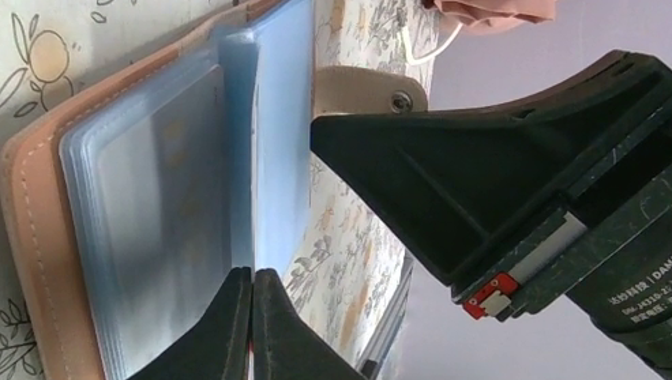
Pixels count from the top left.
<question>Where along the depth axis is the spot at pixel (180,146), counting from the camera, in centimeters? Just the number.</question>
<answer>13.9</answer>
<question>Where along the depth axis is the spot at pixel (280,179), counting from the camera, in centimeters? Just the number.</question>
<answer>19.7</answer>
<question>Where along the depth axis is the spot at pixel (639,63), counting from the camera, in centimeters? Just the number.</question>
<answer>19.8</answer>
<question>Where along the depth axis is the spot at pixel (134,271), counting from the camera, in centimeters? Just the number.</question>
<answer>12.6</answer>
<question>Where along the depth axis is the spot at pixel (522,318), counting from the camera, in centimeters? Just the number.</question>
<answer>71.5</answer>
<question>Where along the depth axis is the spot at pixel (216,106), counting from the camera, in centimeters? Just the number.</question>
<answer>15.5</answer>
